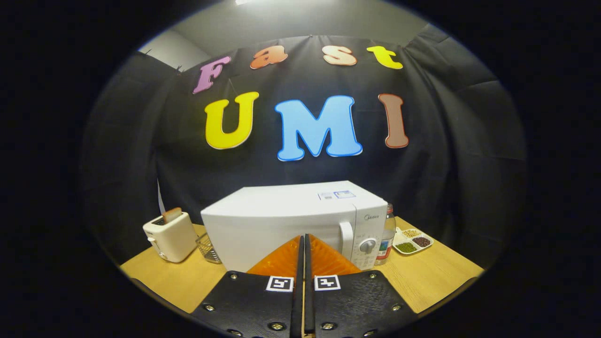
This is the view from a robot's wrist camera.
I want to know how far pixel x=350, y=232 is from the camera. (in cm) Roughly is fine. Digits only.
25
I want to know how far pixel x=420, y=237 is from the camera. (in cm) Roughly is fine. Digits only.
38
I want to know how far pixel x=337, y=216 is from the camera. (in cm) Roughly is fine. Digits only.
26
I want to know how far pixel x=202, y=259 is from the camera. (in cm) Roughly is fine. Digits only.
37
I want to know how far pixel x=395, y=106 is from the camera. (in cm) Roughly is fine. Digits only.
57
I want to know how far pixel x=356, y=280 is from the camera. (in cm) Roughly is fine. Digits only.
6
